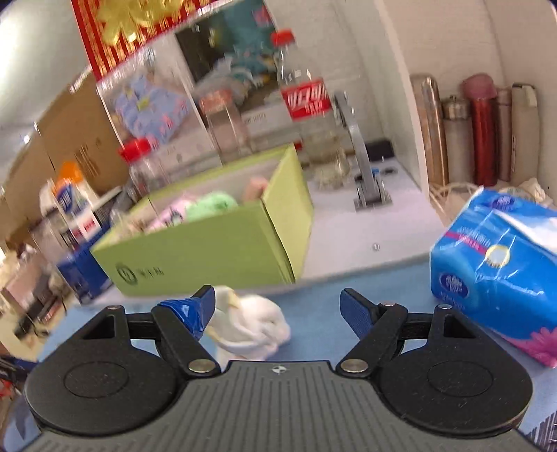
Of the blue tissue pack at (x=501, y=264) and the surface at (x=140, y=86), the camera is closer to the blue tissue pack at (x=501, y=264).
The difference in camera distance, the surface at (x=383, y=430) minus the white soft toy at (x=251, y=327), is -11.4 centimeters.
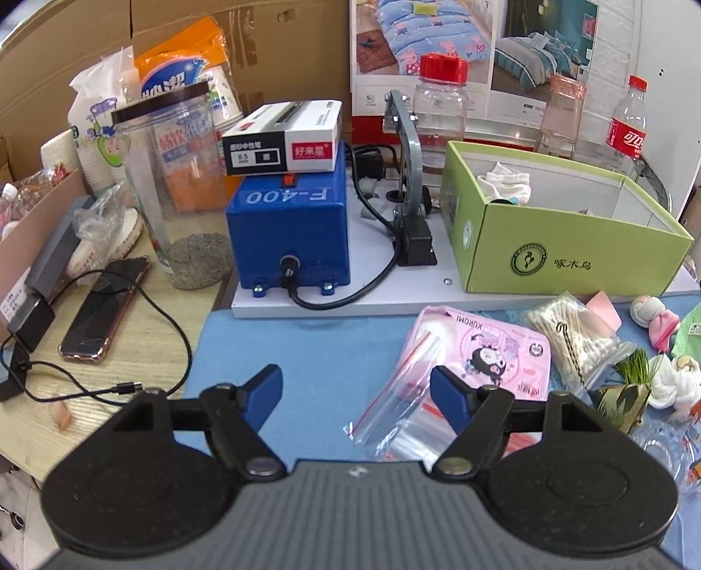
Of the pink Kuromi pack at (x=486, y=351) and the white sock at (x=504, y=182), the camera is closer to the pink Kuromi pack.
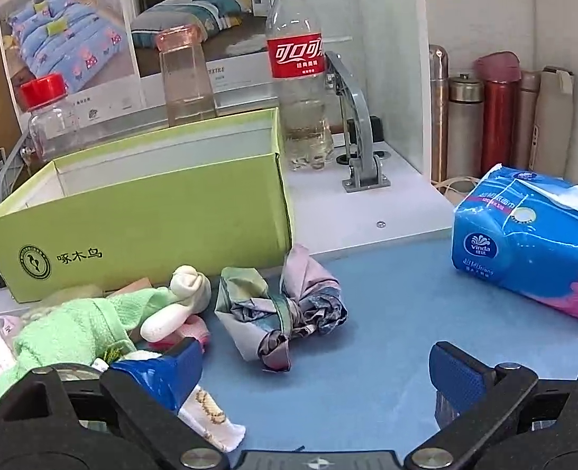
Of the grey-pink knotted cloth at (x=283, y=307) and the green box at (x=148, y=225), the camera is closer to the grey-pink knotted cloth.
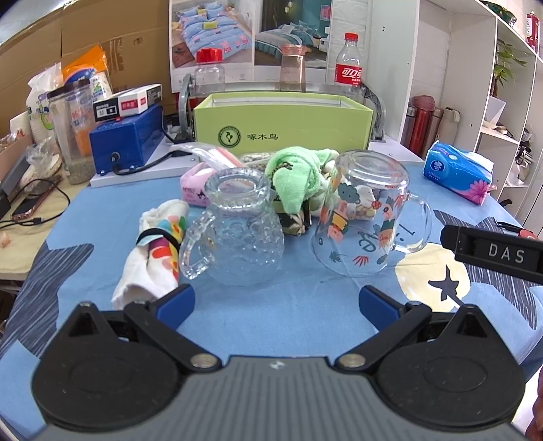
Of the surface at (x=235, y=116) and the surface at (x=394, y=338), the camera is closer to the surface at (x=394, y=338).
